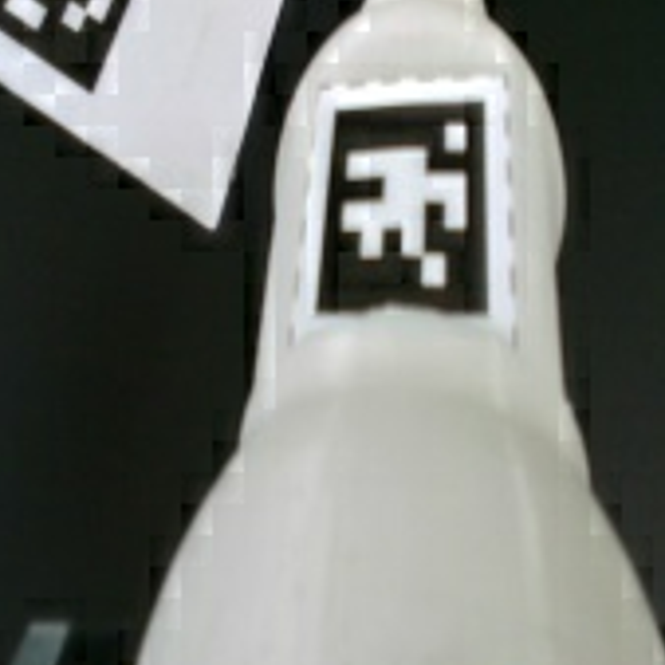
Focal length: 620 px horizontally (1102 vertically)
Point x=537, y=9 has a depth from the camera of 10.8 inches.
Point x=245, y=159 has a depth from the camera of 8.9 inches.
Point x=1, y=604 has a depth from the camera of 6.8 inches.
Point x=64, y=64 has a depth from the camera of 8.7 inches.
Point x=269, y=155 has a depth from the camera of 9.0 inches.
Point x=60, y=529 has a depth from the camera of 7.1 inches.
